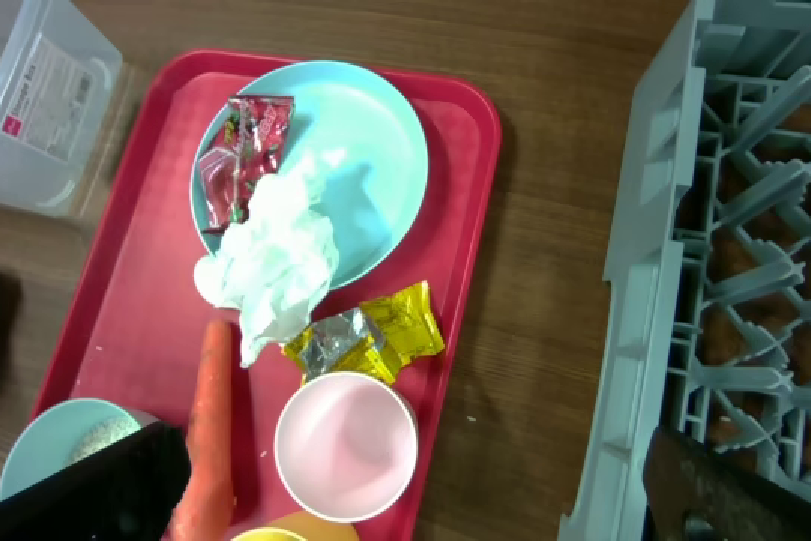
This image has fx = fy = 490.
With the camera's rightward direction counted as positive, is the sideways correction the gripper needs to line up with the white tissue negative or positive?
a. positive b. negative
b
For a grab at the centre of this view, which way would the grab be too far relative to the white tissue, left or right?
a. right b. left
a
